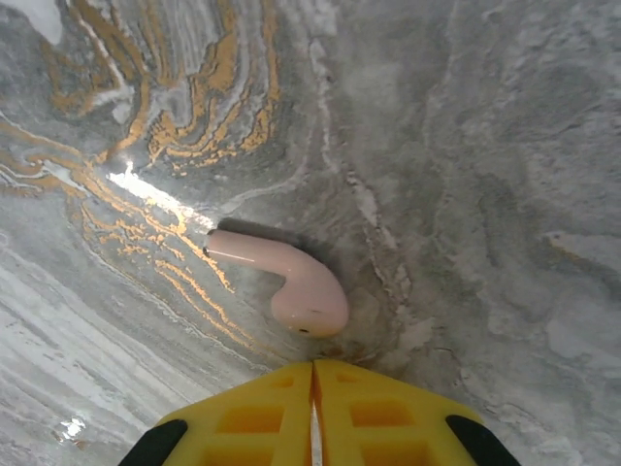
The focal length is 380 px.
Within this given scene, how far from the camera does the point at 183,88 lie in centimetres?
7.1

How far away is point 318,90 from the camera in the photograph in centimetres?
6.7

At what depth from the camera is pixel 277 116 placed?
0.229 ft

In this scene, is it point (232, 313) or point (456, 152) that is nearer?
point (456, 152)

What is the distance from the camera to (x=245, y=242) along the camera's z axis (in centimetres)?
8.0

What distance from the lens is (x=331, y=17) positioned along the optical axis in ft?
0.20

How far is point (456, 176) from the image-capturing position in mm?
69

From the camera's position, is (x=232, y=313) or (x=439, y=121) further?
(x=232, y=313)

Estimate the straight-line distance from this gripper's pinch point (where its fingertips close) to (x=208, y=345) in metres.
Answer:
0.03

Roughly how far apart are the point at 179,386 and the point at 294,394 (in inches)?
1.79

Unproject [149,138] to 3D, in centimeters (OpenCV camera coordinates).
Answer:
(-3.2, -1.9, 7.6)

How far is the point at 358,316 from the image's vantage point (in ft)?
0.28

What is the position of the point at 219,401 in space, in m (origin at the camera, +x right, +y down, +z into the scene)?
(-0.017, 0.031, 0.070)

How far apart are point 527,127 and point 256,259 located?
5.6 centimetres

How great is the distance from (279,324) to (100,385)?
0.06m

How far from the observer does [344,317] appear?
0.261ft

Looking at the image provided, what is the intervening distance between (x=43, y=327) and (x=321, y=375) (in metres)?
0.08

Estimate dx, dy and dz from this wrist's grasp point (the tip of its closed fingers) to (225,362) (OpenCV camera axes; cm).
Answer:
(-2.3, -0.3, 0.3)

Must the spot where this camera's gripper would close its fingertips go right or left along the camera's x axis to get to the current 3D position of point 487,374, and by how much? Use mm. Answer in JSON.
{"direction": "right", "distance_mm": 38}

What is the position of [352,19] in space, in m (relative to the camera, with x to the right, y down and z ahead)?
(0.007, -0.035, 0.062)

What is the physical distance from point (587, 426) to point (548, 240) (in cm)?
4.9

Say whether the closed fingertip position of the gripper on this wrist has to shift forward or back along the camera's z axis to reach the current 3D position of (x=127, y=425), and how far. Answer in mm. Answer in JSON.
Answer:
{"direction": "forward", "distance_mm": 19}

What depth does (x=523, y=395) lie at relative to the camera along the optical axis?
3.35 inches
